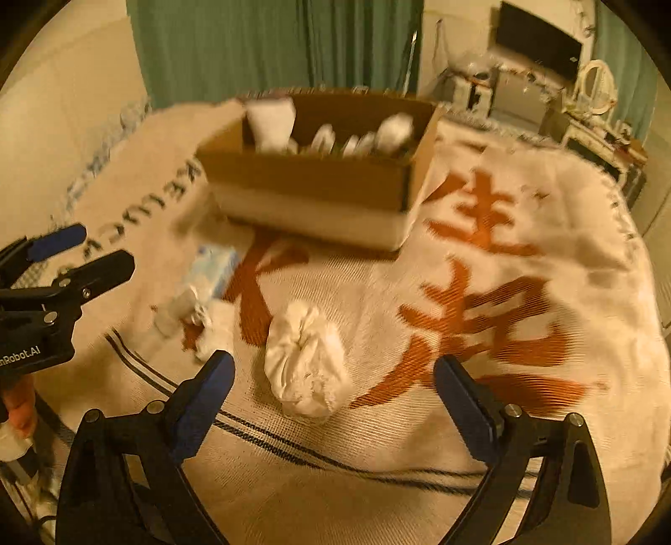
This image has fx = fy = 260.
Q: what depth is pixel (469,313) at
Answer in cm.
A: 20.5 centimeters
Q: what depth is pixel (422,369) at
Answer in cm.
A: 17.9 centimeters
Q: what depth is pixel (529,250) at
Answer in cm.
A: 23.0 centimeters
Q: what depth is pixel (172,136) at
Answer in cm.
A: 37.3 centimeters
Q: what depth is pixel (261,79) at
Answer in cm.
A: 118.0 centimeters
